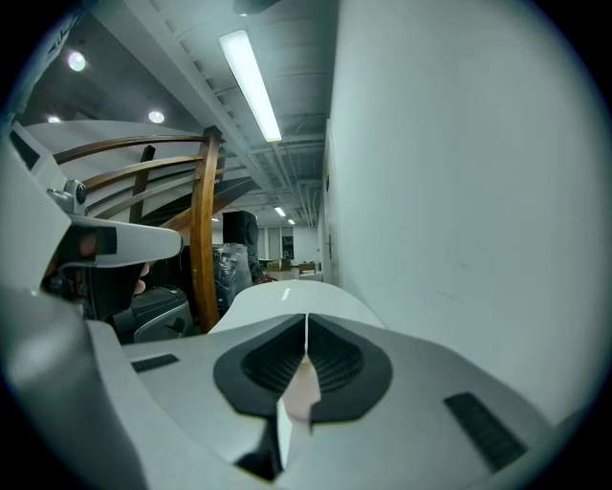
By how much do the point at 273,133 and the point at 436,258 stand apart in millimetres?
1676

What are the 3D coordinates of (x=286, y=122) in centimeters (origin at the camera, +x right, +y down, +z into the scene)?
(-22.9, -144.6, 140.7)

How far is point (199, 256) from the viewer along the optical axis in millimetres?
1052

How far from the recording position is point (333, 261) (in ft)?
5.456

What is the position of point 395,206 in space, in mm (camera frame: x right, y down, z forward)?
(219, -95, 314)

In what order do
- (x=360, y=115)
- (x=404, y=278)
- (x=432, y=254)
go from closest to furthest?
(x=432, y=254) → (x=404, y=278) → (x=360, y=115)

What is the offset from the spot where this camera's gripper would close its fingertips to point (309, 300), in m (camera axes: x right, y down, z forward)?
(0.023, 0.191, 0.508)

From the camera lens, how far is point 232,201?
179.0cm

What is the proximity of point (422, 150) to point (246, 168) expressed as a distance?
2.431 m

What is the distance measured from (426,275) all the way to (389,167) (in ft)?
0.890

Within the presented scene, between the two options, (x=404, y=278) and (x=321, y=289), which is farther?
(x=321, y=289)

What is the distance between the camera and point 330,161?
1.266 meters

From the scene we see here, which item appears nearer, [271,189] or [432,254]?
[432,254]

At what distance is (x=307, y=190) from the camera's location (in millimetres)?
2933

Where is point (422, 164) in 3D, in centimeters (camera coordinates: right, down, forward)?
(21.0, -14.6, 19.9)

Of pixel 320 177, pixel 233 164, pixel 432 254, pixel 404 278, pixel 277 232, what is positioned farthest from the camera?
pixel 277 232

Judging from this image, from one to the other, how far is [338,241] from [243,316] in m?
0.766

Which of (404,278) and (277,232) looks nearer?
(404,278)

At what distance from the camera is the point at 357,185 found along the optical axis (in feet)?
1.924

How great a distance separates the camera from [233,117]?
1.220 meters

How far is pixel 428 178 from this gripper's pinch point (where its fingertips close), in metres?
0.287

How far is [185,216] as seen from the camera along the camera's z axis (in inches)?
40.18

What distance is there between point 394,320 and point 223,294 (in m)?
1.693

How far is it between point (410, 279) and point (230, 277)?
1694 mm

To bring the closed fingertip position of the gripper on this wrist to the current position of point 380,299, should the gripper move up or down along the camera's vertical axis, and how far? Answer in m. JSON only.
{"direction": "down", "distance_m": 0.115}

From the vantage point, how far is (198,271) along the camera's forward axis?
1052 millimetres

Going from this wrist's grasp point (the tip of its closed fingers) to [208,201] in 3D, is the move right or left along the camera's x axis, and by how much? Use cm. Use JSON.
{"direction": "left", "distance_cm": 86.8}
